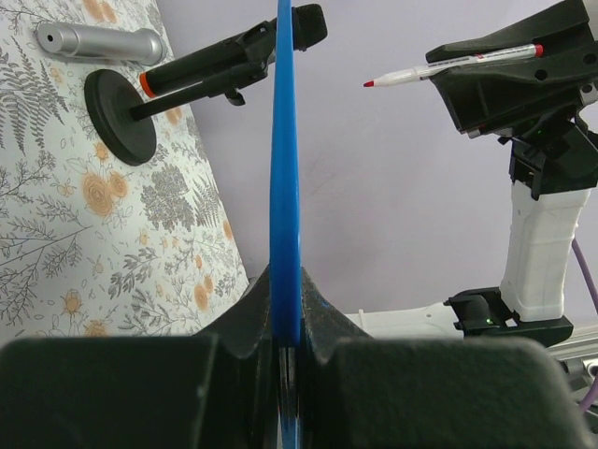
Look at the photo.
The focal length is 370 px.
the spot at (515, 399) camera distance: 1.2 in
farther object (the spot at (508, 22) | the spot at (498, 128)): the spot at (508, 22)
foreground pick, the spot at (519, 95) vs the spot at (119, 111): the spot at (519, 95)
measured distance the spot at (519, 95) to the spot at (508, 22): 21.6 in
